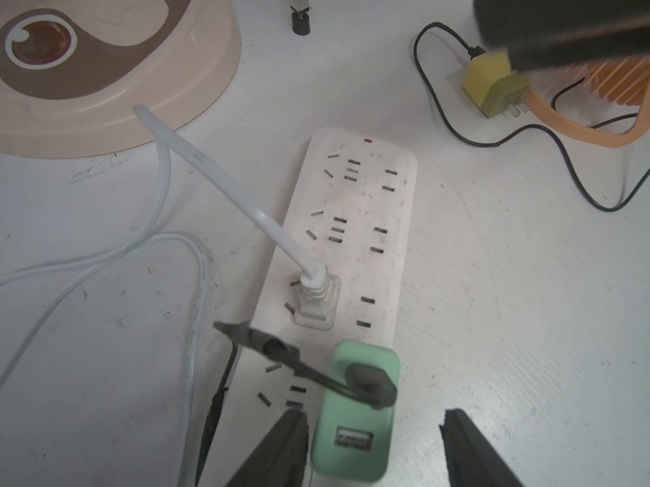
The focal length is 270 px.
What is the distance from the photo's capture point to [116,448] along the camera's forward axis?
0.148 m

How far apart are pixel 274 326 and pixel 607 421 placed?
216mm

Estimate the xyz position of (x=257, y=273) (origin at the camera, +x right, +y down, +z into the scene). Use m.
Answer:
(-0.043, 0.019, 0.181)

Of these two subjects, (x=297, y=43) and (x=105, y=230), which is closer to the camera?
(x=105, y=230)

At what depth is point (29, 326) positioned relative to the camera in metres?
0.167

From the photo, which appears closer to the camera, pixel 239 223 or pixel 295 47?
pixel 239 223

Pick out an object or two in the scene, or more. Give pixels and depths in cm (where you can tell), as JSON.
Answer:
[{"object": "yellow adapter", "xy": [492, 85], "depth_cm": 22.4}, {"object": "strip", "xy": [353, 235], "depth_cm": 17.7}, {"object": "green USB adapter", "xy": [355, 404]}]

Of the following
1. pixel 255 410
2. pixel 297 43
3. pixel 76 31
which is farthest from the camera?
pixel 297 43

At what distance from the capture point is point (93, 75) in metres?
0.199

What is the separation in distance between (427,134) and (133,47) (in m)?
0.228

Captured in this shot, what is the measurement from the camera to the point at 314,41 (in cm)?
25.9

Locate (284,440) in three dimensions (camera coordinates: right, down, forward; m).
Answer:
(-0.011, 0.051, 0.076)

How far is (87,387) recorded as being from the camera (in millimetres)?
158

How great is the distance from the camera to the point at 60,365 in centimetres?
16.1

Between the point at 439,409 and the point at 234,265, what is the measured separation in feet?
0.499

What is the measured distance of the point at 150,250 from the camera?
0.184m

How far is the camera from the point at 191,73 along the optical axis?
0.680 feet

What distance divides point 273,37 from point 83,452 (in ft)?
1.010
